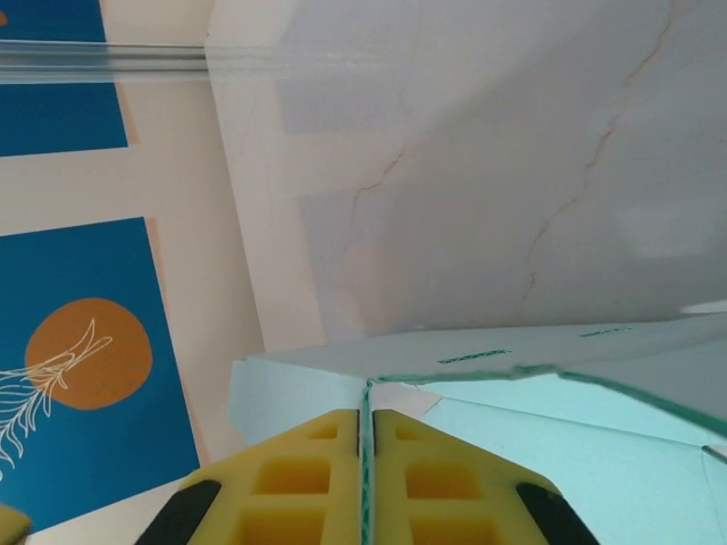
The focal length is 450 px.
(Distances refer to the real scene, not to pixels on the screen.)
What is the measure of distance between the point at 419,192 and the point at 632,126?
4.67 inches

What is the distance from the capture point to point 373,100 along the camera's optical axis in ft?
0.876

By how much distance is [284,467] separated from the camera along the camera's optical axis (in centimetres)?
7.1

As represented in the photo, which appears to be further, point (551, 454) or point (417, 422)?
point (551, 454)

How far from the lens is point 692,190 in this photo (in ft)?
0.410

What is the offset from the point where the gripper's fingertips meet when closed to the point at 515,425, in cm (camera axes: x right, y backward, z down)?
(6.2, -9.0, 3.0)

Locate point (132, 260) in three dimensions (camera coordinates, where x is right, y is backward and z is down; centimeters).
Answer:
(-34.7, -67.4, -1.8)

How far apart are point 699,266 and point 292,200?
35.6 cm

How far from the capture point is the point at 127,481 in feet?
2.168

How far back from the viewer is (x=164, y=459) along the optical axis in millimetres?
684

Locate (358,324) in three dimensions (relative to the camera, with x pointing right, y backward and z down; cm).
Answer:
(-0.2, -35.3, 4.1)

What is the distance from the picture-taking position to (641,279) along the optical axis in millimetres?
143

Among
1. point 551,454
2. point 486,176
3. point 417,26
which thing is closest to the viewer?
point 551,454

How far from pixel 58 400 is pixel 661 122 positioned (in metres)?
0.752

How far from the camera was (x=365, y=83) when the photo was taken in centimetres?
27.1

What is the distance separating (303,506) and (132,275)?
0.703m

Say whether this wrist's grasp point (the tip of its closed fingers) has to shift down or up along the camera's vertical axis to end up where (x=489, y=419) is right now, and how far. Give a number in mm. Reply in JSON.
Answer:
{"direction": "down", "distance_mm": 31}

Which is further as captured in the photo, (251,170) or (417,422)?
(251,170)

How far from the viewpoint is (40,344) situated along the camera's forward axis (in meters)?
0.619

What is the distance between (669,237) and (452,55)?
121mm

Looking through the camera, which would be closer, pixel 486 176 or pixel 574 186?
pixel 574 186

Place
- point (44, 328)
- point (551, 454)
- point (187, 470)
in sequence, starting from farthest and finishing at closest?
point (187, 470)
point (44, 328)
point (551, 454)

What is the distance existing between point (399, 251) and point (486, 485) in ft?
0.713

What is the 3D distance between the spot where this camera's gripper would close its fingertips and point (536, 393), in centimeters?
10.4

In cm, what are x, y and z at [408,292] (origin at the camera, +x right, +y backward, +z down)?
(2.9, -27.5, 1.2)

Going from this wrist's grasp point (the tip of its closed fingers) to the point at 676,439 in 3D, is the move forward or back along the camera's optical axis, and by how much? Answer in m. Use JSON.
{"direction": "forward", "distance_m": 0.037}

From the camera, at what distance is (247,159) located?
559mm
